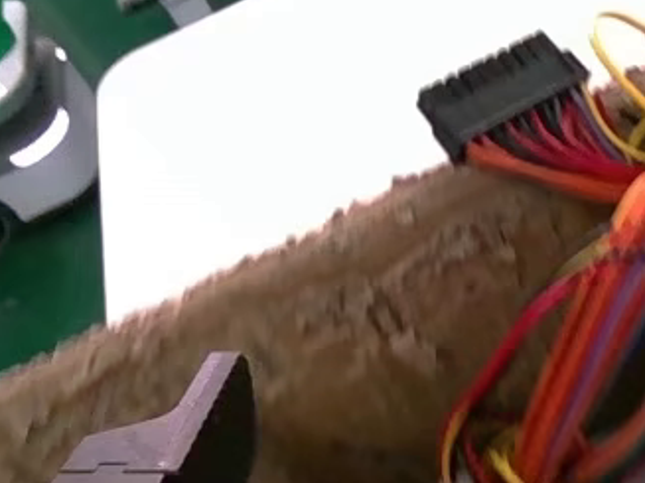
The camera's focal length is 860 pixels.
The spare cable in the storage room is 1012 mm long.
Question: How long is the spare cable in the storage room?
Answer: 1012 mm

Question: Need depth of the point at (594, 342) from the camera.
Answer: 19 centimeters.

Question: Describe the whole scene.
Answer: A rough brown surface runs across the lower part of the view, with a bright white area above it and a green surface at the left. Bundled colourful wires are on the right, some running into a black connector. A grey and white object sits at the upper left, and a grey angular piece pokes in at the bottom.

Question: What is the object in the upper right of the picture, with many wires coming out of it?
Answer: It is a black multi-pin cable connector.

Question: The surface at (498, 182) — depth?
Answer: 23 centimeters.

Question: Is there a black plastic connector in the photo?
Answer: Yes, there is.

